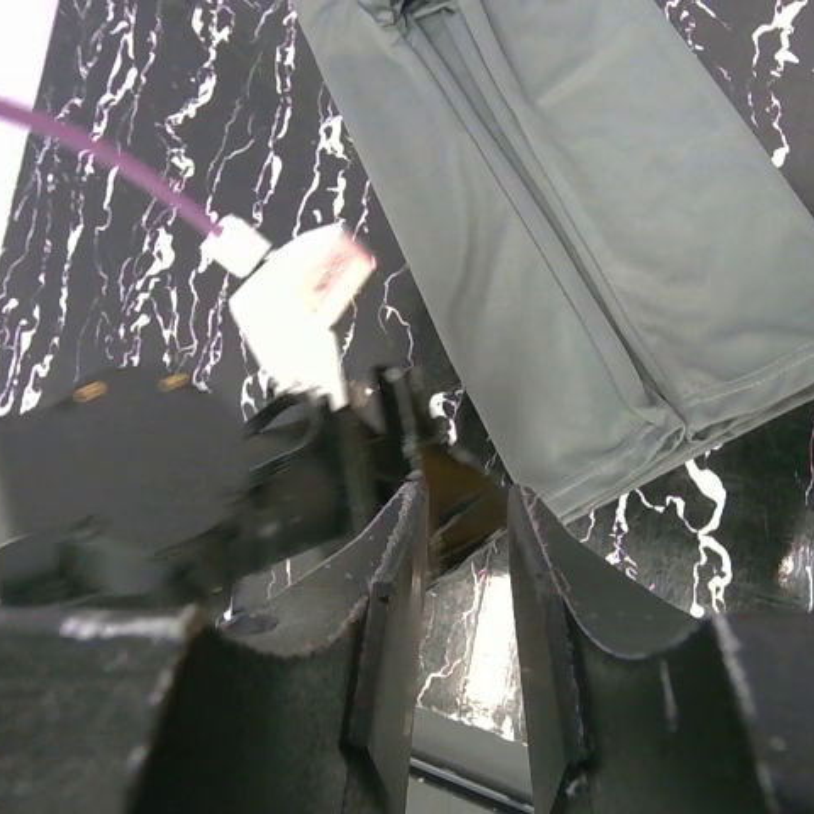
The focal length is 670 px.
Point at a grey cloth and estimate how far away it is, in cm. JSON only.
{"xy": [638, 297], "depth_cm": 40.1}
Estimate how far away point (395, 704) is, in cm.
9.7
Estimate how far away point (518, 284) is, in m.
0.433
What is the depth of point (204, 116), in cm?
57.7
